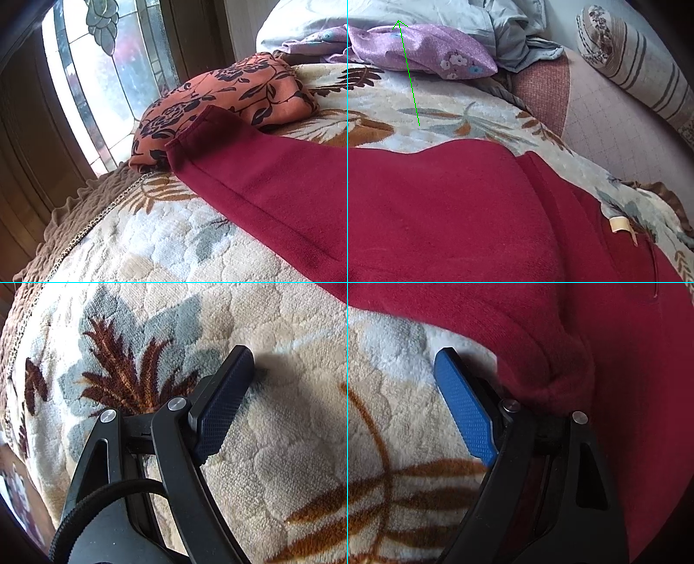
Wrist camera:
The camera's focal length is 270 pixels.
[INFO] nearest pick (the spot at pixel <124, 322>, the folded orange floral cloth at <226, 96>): the spot at pixel <124, 322>
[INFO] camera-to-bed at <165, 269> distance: 14.9 cm
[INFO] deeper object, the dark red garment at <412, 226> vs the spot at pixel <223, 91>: the spot at pixel <223, 91>
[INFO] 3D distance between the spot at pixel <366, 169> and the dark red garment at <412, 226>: 7.2 cm
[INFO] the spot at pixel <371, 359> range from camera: 11.7 cm
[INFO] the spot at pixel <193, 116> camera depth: 21.2 cm
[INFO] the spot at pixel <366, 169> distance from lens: 18.3 cm
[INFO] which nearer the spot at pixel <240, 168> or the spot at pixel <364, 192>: the spot at pixel <364, 192>
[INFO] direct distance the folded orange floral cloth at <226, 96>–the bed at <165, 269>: 21.5 cm
